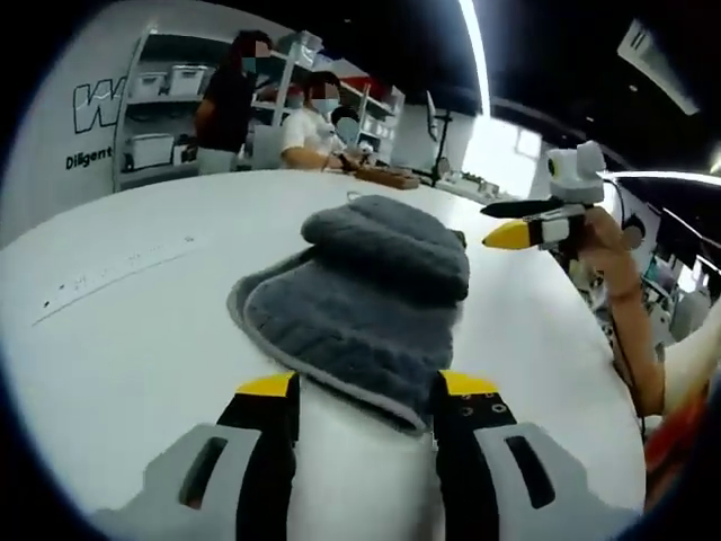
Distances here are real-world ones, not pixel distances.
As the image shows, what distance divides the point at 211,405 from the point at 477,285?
306 mm

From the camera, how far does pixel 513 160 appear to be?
394.8 centimetres

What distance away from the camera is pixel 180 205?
0.354 meters

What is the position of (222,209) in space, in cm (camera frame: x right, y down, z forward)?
(-25.9, -11.2, 36.9)

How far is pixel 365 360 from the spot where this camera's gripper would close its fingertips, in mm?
6

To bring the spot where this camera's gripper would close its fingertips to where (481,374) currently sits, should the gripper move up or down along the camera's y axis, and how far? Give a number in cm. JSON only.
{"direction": "down", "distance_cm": 2.8}

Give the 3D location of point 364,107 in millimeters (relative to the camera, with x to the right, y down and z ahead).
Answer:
(-5, -2404, 2937)

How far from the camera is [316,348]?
0.449ft

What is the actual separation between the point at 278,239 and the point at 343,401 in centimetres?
23.2

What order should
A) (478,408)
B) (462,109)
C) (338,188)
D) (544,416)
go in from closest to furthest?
(478,408) → (544,416) → (338,188) → (462,109)

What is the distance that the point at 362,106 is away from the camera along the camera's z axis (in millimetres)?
2908

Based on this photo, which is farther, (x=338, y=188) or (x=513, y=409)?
(x=338, y=188)

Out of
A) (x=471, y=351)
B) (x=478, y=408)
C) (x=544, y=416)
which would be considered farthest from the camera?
(x=471, y=351)

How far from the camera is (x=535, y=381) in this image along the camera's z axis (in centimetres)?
14.7

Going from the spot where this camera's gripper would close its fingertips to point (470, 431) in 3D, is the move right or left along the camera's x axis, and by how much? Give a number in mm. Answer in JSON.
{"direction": "right", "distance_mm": 38}

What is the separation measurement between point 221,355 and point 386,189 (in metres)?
0.905

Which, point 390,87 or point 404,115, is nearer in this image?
point 390,87

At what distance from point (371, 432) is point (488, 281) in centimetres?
27.8

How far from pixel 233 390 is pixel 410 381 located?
10.1 cm

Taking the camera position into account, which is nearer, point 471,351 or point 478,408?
point 478,408

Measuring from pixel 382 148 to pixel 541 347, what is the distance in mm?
4758

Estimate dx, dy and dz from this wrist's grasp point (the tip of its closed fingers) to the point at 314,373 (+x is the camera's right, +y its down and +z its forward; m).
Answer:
(-0.026, 0.008, 0.001)

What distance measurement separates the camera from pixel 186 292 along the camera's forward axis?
0.164 meters

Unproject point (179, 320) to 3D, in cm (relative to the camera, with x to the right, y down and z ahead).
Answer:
(-13.9, 3.7, 13.7)

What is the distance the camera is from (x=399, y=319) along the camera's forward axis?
0.183m

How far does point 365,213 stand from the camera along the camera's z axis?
11.31 inches

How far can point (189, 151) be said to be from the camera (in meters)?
1.026
